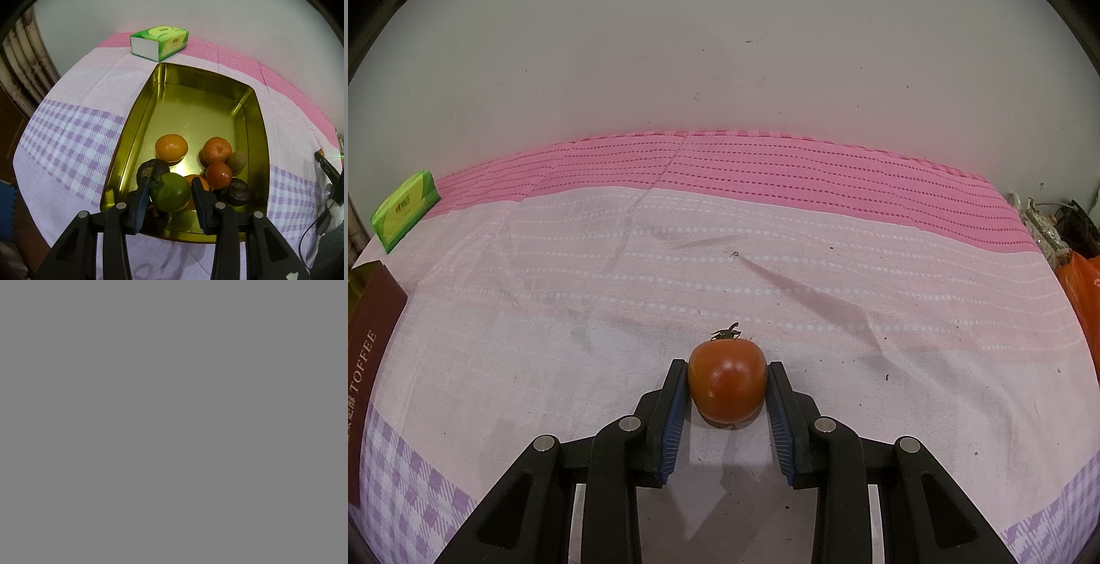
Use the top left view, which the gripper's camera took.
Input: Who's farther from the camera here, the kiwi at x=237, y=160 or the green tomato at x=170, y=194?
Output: It would be the kiwi.
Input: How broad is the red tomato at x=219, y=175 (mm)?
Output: Probably around 29 mm.
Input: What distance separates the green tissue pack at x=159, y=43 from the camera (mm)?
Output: Maybe 220 mm.
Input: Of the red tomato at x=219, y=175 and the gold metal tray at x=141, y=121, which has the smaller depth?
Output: That would be the red tomato.
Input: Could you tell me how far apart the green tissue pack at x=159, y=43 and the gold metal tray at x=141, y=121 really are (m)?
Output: About 0.188 m.
